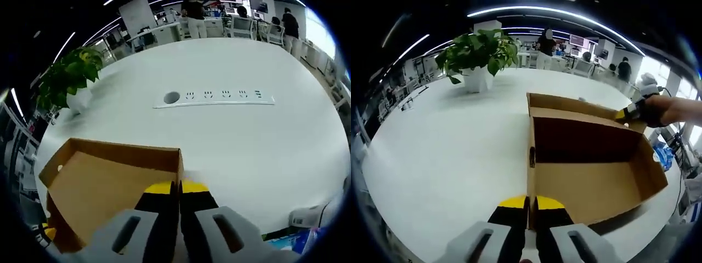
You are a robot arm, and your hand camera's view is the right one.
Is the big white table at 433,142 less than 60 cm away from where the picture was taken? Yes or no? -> yes
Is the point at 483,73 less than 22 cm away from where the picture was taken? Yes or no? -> no
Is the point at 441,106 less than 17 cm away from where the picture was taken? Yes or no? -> no
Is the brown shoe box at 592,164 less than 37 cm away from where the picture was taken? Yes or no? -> yes
